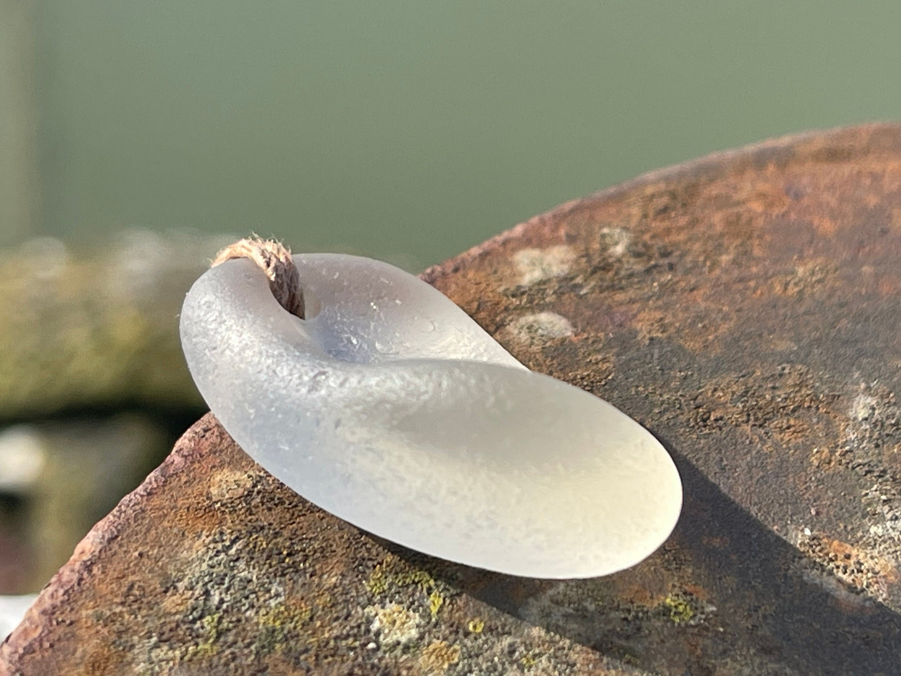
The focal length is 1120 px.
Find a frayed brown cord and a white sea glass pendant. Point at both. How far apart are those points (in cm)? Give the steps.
Frayed brown cord: at (272, 269), depth ≈ 6.7 cm
White sea glass pendant: at (425, 424), depth ≈ 5.9 cm
Gap across the image ≈ 1.3 cm
Depth gap = 6.7 - 5.9 = 0.8 cm
Total distance = √(gap across the image² + depth gap²) = √(1.3² + 0.8²) = 1.5 cm
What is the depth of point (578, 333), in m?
0.079
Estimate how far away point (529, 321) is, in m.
0.080
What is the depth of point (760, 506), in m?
0.067
